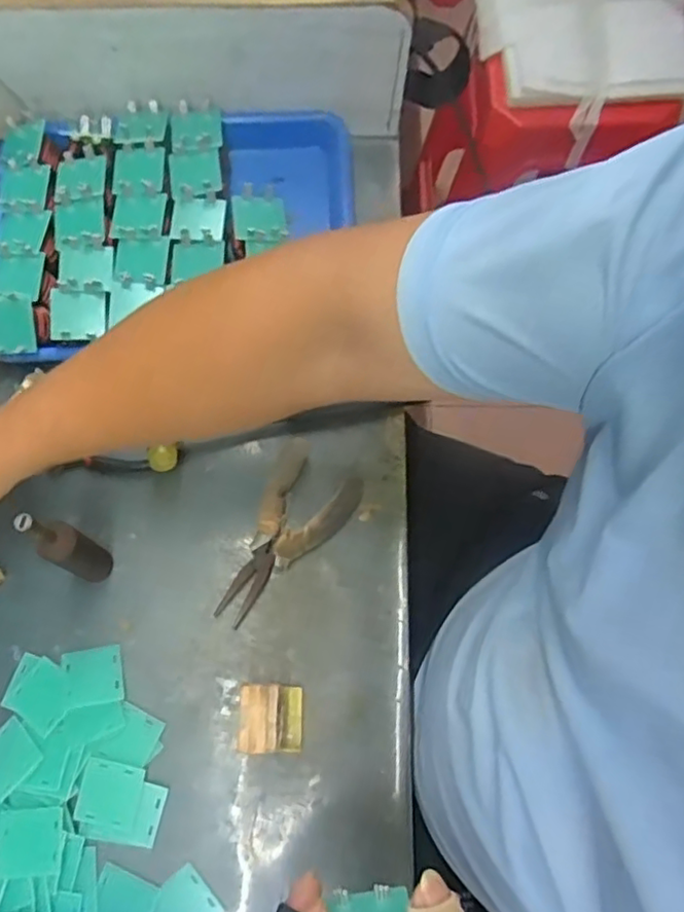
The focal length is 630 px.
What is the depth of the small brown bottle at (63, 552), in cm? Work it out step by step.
Edges: (14, 520), (112, 573)
Real size across the view ≈ 8.2 cm
Size in the image = √((112 - 14)² + (573 - 520)²) = 111 px
Depth = focal length · real size / size in the image = 630 · 8.2 / 111 = 46.5 cm
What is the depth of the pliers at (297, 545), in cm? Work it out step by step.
Edges: (306, 450), (213, 615)
Real size across the view ≈ 15.5 cm
Size in the image = √((306 - 213)² + (615 - 450)²) = 189 px
Depth = focal length · real size / size in the image = 630 · 15.5 / 189 = 51.7 cm
